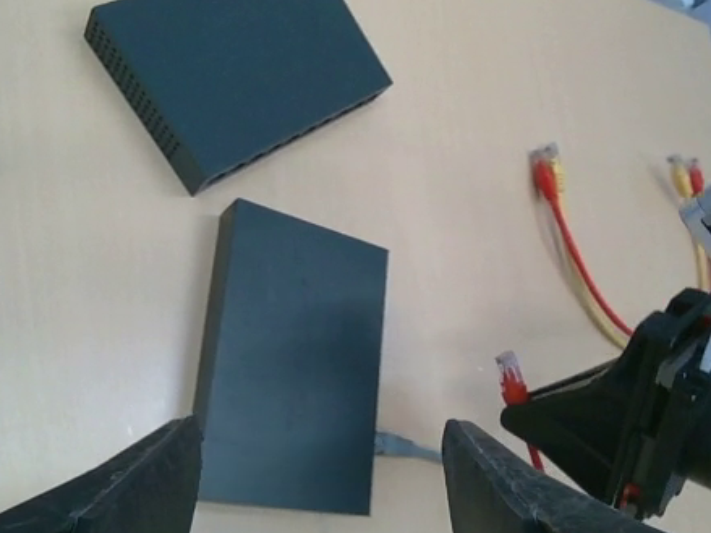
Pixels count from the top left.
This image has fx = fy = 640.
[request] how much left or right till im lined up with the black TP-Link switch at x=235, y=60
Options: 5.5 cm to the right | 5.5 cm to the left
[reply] 5.5 cm to the left
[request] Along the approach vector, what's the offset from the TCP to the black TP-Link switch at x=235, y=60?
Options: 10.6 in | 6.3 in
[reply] 10.6 in
